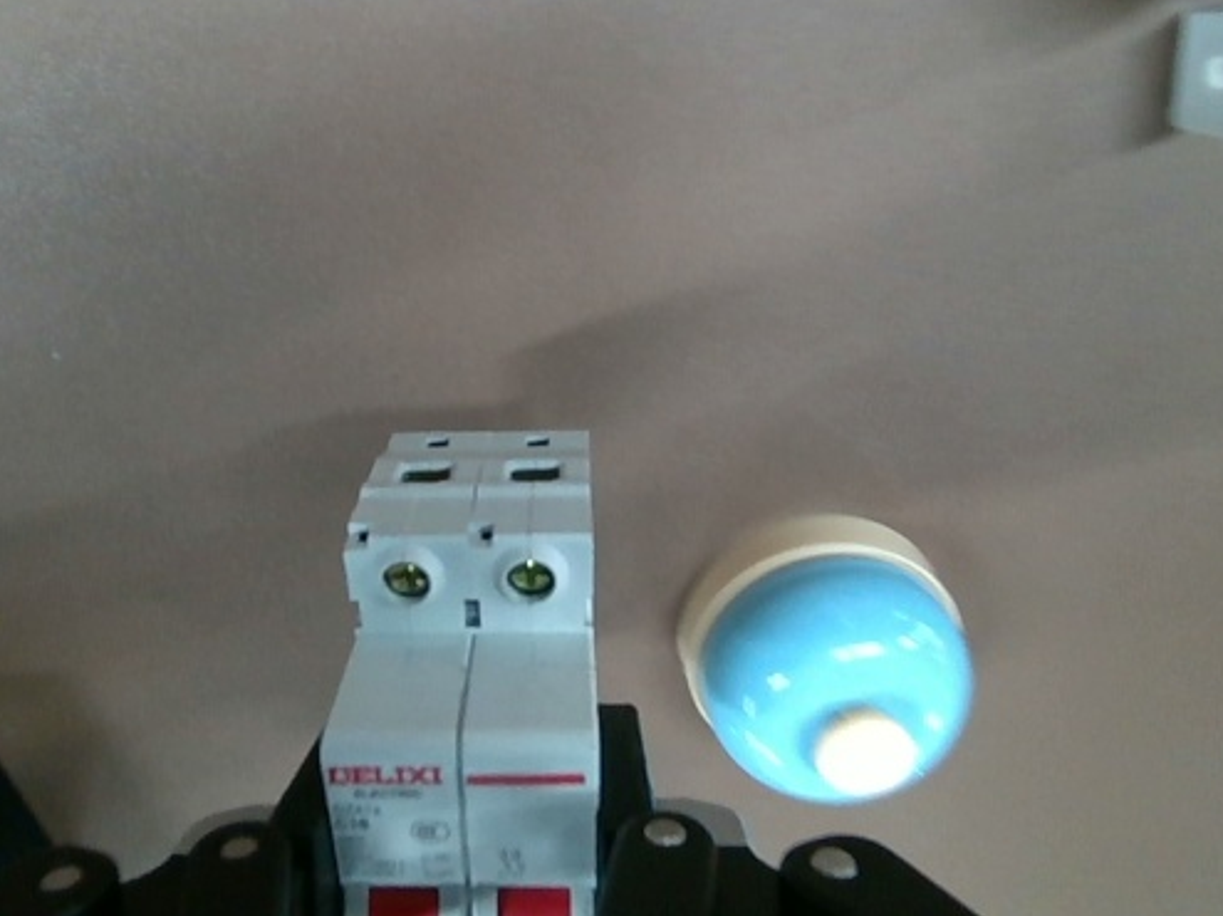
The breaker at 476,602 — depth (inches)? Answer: 5.6 in
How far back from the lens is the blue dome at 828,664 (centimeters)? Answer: 19.8 cm
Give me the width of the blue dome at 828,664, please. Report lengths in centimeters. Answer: 6.0 cm
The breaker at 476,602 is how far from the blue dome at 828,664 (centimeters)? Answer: 9.2 cm
